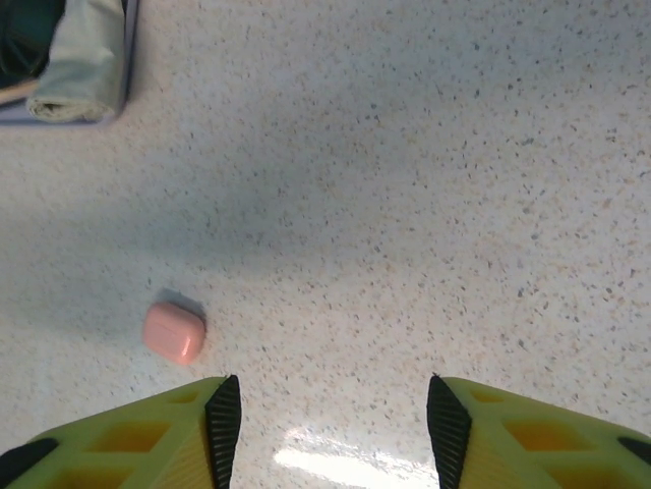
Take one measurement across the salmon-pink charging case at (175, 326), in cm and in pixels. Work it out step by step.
True size ≈ 4.2 cm
Opposite edges: (162, 354), (184, 310)
Size in the image = sqrt((184 - 162)^2 + (354 - 310)^2) = 49 px
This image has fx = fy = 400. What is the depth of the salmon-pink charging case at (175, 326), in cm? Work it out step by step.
Distance = focal length * true size / size in the image = 400 * 4.2 / 49 = 34.3 cm
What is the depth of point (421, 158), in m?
0.279
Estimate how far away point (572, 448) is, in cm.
6.1
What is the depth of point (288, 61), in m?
0.324
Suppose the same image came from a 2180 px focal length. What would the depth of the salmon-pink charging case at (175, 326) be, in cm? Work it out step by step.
Distance = focal length * true size / size in the image = 2180 * 4.2 / 49 = 186.9 cm
